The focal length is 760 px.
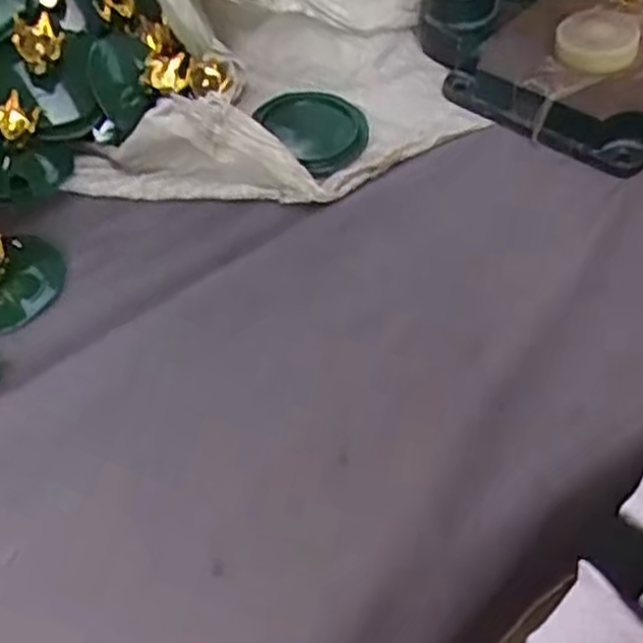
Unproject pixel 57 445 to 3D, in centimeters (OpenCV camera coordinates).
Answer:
(-12.9, 6.1, 37.1)

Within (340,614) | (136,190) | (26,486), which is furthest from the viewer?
(136,190)

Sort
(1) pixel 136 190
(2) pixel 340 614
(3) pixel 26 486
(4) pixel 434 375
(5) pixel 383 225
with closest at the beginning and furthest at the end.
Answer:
(2) pixel 340 614, (3) pixel 26 486, (4) pixel 434 375, (5) pixel 383 225, (1) pixel 136 190

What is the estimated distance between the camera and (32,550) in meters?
0.341

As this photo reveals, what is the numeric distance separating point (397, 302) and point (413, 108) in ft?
0.549

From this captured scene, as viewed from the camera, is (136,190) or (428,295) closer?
(428,295)

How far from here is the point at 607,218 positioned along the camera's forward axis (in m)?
0.423

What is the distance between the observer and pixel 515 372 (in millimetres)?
385

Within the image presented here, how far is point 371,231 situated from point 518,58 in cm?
14.3

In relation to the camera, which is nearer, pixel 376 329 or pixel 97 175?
pixel 376 329

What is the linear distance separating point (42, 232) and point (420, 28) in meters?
0.303

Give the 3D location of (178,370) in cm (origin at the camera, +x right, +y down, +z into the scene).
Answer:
(-7.5, 2.6, 39.8)

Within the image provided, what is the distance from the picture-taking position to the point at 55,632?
32.4 centimetres

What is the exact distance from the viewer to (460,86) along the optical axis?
0.522 metres

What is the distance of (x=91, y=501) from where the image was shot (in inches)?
13.89

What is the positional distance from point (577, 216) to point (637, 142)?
64 mm

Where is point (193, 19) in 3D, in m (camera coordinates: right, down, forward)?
(-0.087, -0.206, 0.532)

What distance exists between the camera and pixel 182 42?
558mm

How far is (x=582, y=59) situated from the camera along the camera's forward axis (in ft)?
1.517

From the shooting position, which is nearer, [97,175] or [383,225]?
[383,225]

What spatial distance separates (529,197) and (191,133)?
8.11 inches

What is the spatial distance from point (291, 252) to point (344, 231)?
34 millimetres

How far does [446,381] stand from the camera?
394 mm
